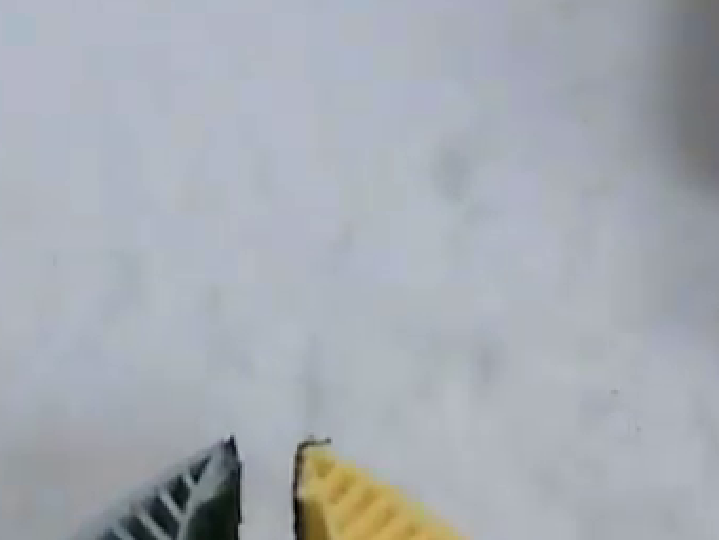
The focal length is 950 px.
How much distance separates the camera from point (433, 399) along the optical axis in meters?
0.191

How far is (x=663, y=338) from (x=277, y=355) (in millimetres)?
79

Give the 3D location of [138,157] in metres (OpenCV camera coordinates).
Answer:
(-0.052, -0.027, 0.223)

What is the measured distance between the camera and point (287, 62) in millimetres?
238

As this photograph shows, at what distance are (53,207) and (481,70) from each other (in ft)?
0.354

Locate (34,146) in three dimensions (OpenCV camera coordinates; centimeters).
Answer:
(-7.8, -2.9, 22.4)

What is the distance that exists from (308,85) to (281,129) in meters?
0.015

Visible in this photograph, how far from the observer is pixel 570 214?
21.5cm

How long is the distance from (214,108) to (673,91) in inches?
4.35

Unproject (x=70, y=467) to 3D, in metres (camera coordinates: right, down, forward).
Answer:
(-0.056, 0.039, 0.183)

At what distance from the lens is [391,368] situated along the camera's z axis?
0.637 ft

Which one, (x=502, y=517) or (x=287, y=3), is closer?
(x=502, y=517)

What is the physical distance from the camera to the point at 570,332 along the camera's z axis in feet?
0.654

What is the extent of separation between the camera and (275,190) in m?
0.218

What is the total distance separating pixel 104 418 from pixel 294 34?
11.1cm

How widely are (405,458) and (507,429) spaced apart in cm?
2.1

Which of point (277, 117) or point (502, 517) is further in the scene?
point (277, 117)

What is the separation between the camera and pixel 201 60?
238 millimetres

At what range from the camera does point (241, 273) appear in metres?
0.206

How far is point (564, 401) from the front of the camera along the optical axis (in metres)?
0.191

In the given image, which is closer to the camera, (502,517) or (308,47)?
(502,517)
